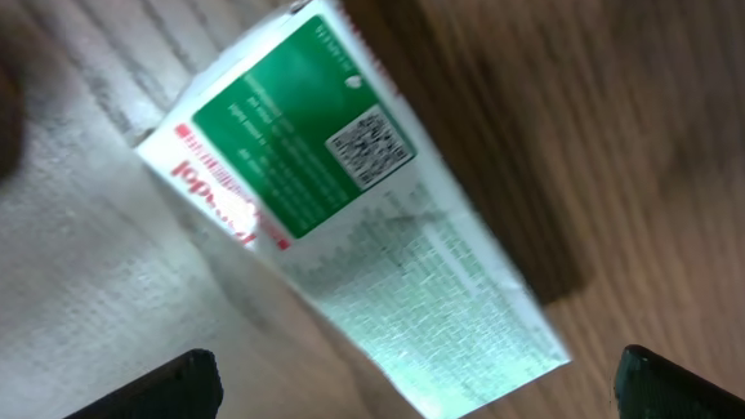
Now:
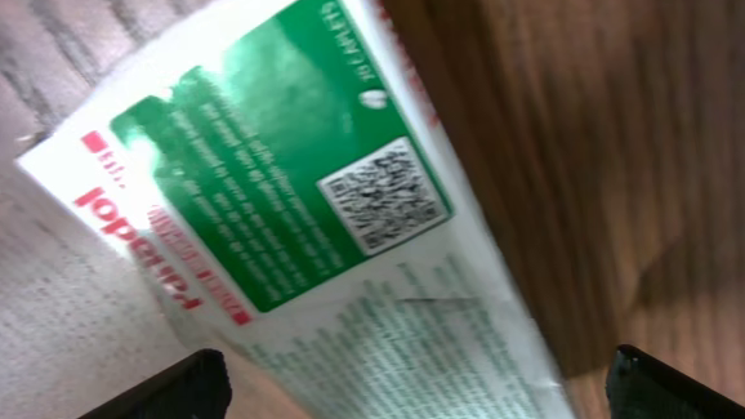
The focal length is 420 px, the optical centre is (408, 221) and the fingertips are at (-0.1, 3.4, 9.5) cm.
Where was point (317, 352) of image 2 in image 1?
[337, 266]
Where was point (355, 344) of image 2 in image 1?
[362, 258]
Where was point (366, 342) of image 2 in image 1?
[370, 255]
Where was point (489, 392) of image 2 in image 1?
[465, 290]
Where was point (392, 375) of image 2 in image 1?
[392, 281]
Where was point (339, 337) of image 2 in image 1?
[351, 253]
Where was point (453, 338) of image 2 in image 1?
[431, 246]
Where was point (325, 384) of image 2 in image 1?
[345, 292]
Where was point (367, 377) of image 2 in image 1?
[374, 283]
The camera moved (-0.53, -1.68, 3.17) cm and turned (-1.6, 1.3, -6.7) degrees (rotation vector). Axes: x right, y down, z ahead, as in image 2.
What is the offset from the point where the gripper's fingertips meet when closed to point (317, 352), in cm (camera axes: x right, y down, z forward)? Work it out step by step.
Same point in image 1: (337, 266)
Lens distortion: small
Corrected for the turn = (337, 266) rotated by (1.6, -1.3, 6.7) degrees = (323, 245)
Shift in y = 245 - 352 = -107 px
Pixels from centre = 245 - 221 = 24 px
Depth = (focal length × move down - pixels from centre × move ahead) / shift = (420 × (-1.68) - 24 × 3.17) / (-107) = (-705.6 - 76.08) / (-107) = -781.68 / (-107) = 7.3 cm
Right of the camera = (x - centre x) × depth / focal length = (317 - 408) × 7.3 / 420 = -1.6 cm
Down from the camera = (y - centre y) × depth / focal length = (352 - 221) × 7.3 / 420 = 2.3 cm
Offset = (right, down, depth) - fingertips = (-1.6, 2.3, 7.3) - (-0.1, 3.4, 9.5) = (-1.5, -1.1, -2.2) cm
Is that point where the fingertips would close? no
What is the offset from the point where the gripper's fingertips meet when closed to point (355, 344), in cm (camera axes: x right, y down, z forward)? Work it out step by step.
Same point in image 1: (362, 258)
Lens distortion: small
Corrected for the turn = (362, 258) rotated by (1.6, -1.3, 6.7) degrees = (349, 240)
Shift in y = 240 - 344 = -104 px
Pixels from centre = 240 - 221 = 19 px
Depth = (focal length × move down - pixels from centre × move ahead) / shift = (420 × (-1.68) - 19 × 3.17) / (-104) = (-705.6 - 60.23) / (-104) = -765.83 / (-104) = 7.4 cm
Right of the camera = (x - centre x) × depth / focal length = (355 - 408) × 7.4 / 420 = -0.9 cm
Down from the camera = (y - centre y) × depth / focal length = (344 - 221) × 7.4 / 420 = 2.2 cm
Offset = (right, down, depth) - fingertips = (-0.9, 2.2, 7.4) - (-0.1, 3.4, 9.5) = (-0.8, -1.2, -2.1) cm
Is that point where the fingertips would close? no
